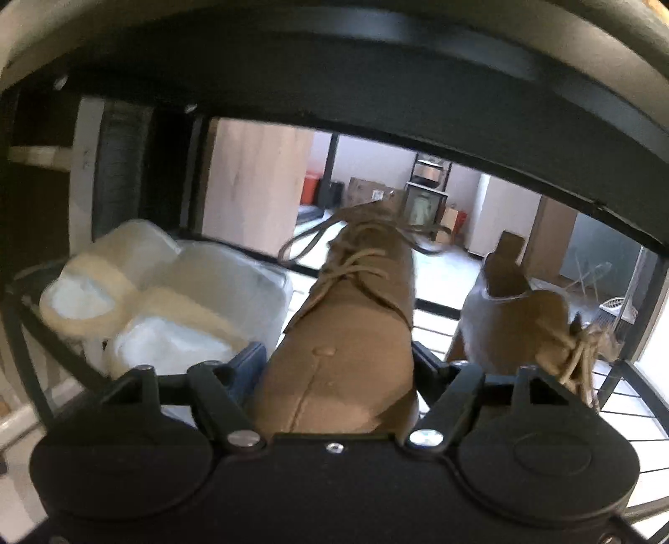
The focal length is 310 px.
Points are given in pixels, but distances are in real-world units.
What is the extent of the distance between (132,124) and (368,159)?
2450 millimetres

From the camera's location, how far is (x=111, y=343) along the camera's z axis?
15.5cm

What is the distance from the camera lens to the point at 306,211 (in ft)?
7.27

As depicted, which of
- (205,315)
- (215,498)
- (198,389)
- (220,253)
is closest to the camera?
(215,498)

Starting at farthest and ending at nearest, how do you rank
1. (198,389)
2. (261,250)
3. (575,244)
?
(575,244)
(261,250)
(198,389)

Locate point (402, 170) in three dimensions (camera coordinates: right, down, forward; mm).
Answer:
(570, -916, 2558)

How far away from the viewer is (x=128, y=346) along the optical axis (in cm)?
15.5

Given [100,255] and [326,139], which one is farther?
[326,139]

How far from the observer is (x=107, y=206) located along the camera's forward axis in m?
0.34

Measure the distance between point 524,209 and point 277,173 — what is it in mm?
2093

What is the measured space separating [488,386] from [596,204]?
0.36 metres

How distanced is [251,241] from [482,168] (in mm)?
510

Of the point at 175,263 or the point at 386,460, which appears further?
the point at 175,263

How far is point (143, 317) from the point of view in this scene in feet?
0.57

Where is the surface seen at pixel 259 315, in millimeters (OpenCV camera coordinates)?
(-52, 27, 208)

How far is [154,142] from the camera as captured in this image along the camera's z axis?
0.39 meters

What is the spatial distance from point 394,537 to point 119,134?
484mm

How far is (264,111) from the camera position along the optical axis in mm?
356

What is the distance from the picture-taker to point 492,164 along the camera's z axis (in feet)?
1.04

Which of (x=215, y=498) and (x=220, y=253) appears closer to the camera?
(x=215, y=498)

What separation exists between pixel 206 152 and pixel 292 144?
347 mm

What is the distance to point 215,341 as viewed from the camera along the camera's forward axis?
0.571 ft

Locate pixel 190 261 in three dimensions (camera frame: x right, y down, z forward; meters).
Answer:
(-0.104, -0.010, 0.205)
